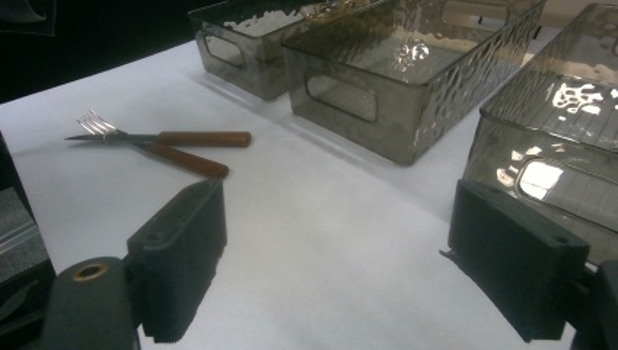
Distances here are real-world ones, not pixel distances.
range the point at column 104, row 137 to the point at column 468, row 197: 367 mm
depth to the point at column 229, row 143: 311 mm
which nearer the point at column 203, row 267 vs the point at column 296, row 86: the point at column 203, row 267
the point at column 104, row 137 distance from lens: 339 mm
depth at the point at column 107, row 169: 305 mm
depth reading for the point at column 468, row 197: 88 mm
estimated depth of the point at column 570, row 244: 63 mm
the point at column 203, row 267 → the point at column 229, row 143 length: 242 mm
